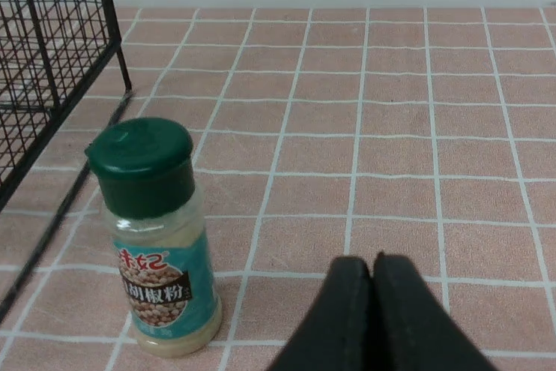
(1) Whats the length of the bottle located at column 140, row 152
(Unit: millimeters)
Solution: 105 millimeters
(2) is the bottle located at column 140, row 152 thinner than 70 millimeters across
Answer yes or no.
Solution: Yes
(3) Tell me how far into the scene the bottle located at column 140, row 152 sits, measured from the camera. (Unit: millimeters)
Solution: 251 millimeters
